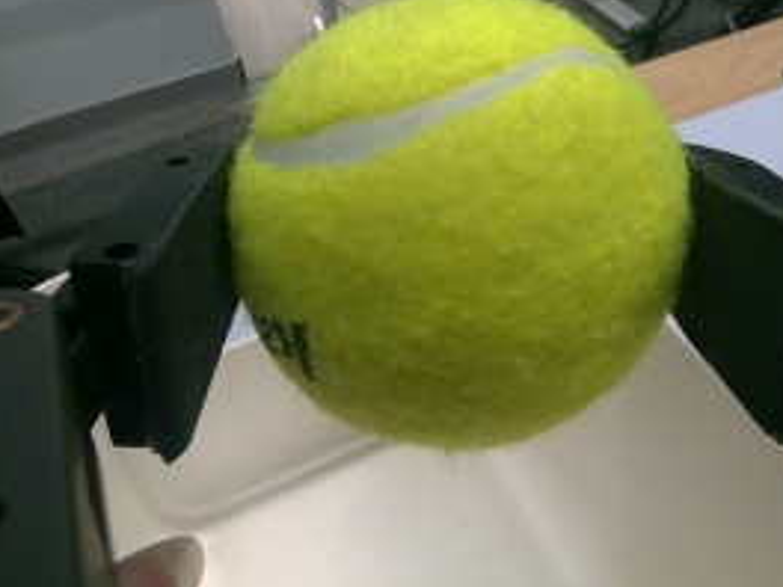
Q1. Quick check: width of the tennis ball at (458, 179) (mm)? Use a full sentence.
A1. Side to side, the width of the tennis ball at (458, 179) is about 68 millimetres.

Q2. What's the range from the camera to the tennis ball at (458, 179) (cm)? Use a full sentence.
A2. From the lens, the tennis ball at (458, 179) is about 8.0 centimetres away.

